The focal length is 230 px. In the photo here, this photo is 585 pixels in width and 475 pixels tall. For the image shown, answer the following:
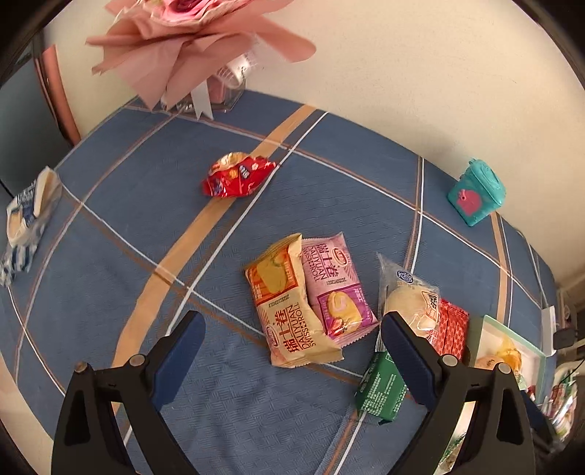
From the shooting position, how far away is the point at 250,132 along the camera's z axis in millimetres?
301

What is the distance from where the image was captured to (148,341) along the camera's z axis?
0.166m

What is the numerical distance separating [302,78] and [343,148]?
6.62 inches

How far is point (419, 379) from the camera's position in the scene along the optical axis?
2.52 inches

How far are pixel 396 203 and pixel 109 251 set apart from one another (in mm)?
364

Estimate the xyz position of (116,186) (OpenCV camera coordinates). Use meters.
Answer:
(-0.242, -0.090, 0.232)

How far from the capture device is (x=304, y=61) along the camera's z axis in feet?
0.946

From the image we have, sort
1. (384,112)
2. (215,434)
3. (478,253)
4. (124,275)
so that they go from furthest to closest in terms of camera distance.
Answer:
(384,112) → (478,253) → (124,275) → (215,434)

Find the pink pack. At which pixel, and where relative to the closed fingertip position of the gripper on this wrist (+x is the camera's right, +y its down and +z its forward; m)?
(338, 288), offset (0.039, -0.004, 0.050)

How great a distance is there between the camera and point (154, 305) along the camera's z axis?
181 mm

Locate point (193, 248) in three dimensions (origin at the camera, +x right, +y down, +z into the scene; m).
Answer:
(-0.099, -0.003, 0.213)

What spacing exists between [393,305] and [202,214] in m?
0.211

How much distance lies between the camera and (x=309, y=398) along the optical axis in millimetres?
167

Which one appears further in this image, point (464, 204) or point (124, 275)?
point (464, 204)

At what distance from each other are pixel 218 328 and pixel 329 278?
0.107m

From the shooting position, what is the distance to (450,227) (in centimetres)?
27.6

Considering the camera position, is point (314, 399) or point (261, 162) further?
point (261, 162)

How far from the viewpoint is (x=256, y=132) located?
30.2 centimetres

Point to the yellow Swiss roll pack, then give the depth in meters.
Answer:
[288, 303], 0.160 meters

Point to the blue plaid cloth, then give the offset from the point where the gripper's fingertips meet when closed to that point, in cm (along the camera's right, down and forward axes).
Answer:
(109, 255), offset (-20.5, -3.0, 6.2)
